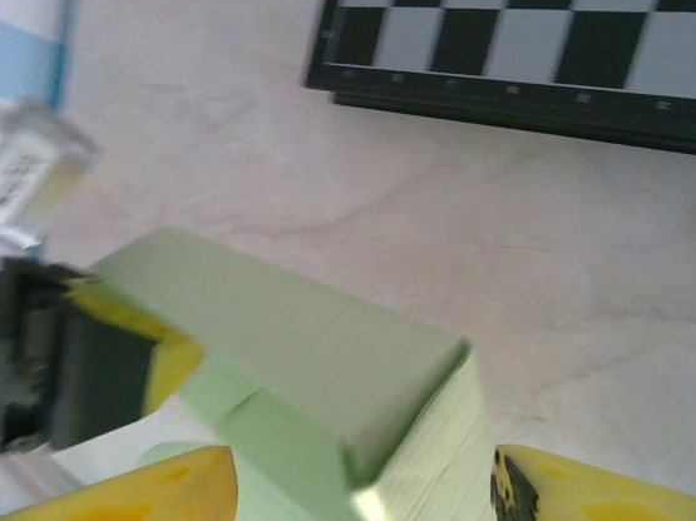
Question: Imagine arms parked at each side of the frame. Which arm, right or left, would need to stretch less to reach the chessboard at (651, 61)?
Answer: right

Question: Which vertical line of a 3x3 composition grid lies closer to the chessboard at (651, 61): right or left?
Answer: right

